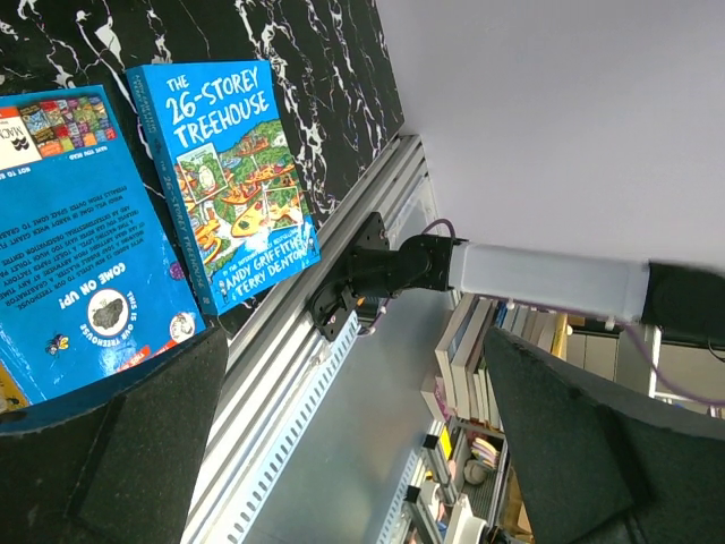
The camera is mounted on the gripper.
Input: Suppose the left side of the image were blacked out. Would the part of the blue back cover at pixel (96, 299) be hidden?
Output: Yes.
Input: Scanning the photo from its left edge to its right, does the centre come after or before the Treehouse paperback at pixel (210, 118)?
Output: After.
